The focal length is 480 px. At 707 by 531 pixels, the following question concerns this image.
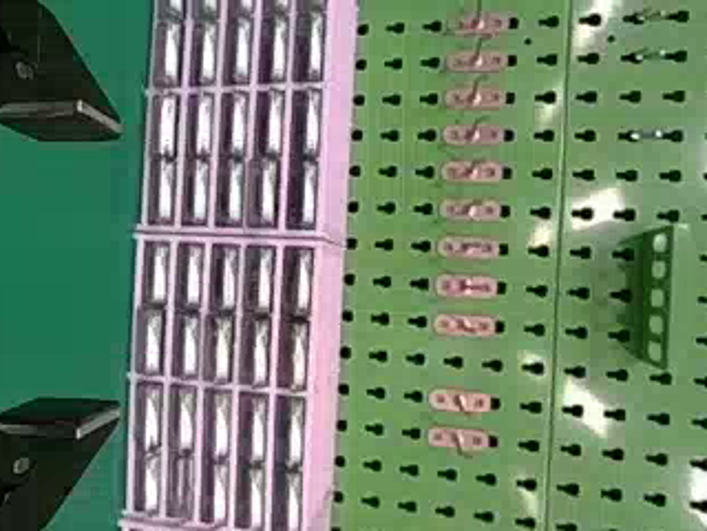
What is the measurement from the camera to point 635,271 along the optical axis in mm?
601

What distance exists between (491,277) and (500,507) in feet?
0.971

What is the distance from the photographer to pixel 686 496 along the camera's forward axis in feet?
1.919

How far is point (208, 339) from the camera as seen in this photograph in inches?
20.47

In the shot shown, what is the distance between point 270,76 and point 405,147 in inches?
8.20

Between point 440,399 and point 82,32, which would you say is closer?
point 82,32

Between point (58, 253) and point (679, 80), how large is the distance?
72.8 centimetres

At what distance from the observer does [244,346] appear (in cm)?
51.6

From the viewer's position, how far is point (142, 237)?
536 mm

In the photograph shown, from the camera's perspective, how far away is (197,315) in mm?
524

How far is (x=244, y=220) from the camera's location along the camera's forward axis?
20.47 inches

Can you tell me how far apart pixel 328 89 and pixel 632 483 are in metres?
0.594

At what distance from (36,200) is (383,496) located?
54.0 cm

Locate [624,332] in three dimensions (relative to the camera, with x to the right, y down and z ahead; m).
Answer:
(0.341, 0.085, 0.615)

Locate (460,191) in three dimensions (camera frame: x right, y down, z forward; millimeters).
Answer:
(140, -98, 638)

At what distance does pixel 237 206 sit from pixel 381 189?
215mm

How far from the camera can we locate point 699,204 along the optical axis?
0.595m

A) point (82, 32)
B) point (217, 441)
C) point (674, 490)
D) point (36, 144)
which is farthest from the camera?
point (674, 490)

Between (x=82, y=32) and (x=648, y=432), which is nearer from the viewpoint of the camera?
(x=82, y=32)

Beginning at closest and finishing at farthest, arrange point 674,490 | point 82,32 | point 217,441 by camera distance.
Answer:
point 82,32, point 217,441, point 674,490

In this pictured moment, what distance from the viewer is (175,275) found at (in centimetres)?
52.8

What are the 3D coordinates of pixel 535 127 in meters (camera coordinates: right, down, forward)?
(0.234, -0.178, 0.626)
